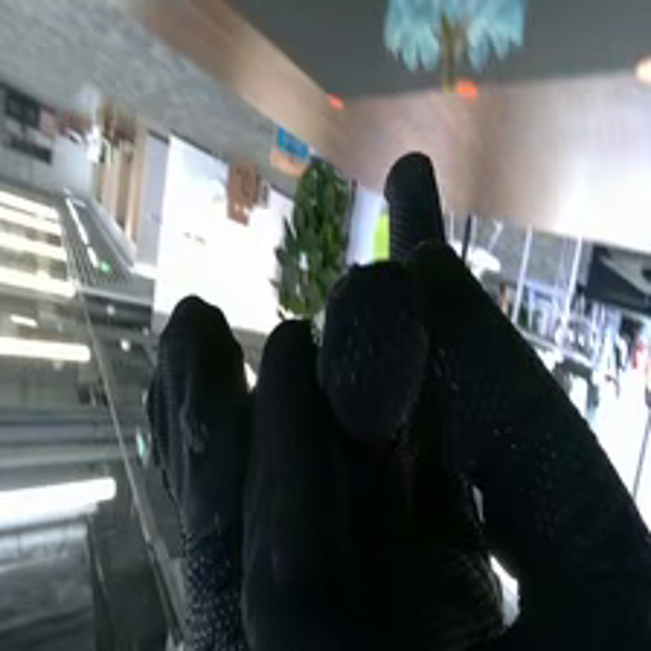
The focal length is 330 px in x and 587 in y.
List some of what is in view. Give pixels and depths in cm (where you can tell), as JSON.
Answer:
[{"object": "pale blue flower", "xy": [454, 27], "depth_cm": 16.3}, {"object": "green leafy sprig", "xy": [309, 239]}]

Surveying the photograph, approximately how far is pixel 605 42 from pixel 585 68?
0.054ft

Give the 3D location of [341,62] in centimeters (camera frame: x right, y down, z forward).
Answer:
(0.9, -10.3, 22.9)

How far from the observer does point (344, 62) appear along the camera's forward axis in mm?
228

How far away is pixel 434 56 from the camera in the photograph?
0.618ft

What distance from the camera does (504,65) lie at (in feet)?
0.565

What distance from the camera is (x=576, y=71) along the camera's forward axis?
15.8 cm

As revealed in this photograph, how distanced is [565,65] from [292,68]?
182mm

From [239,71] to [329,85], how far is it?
94 millimetres

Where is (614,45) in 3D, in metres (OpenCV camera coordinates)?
(0.121, -0.066, 0.139)

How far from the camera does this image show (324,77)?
0.254 m

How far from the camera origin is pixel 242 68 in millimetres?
292

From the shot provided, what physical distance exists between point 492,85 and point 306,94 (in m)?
0.159

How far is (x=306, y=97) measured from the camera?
0.297m

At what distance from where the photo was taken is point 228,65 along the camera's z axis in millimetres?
298
